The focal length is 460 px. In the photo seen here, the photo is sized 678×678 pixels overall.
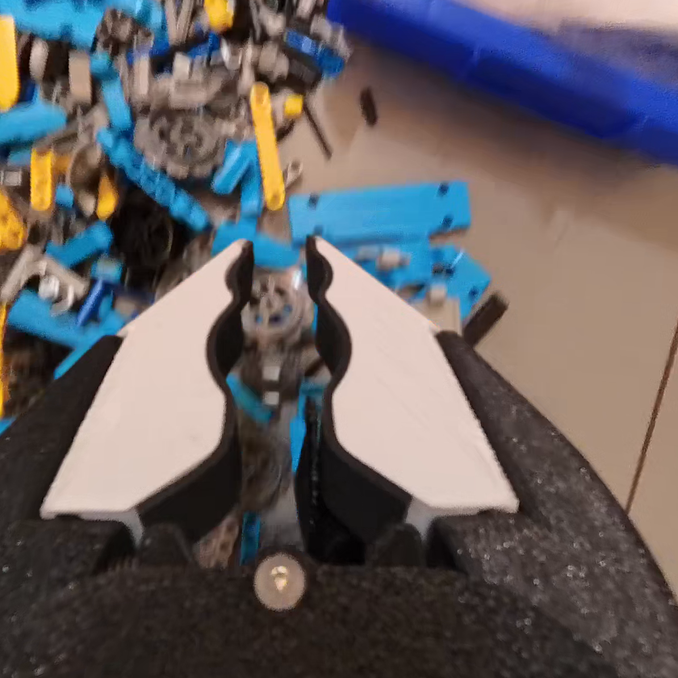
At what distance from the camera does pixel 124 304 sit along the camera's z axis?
200mm

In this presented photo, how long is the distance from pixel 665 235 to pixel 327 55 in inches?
7.88

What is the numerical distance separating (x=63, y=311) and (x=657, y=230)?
0.973ft

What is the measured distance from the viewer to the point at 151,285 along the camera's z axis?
0.20 m

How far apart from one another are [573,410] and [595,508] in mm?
199

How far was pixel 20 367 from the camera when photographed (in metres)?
0.19

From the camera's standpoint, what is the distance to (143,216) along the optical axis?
18.1 centimetres

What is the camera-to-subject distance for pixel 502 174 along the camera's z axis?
0.24 meters

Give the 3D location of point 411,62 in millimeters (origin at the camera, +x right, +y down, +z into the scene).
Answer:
(35, -143, 223)

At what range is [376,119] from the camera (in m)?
0.22

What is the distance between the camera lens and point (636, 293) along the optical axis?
0.843 ft

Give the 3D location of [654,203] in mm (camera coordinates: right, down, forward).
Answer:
(163, -75, 256)

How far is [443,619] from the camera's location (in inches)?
2.12

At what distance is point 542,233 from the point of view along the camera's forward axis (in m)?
0.24

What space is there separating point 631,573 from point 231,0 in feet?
0.80

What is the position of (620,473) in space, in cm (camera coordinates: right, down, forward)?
(13.8, 6.4, 26.0)
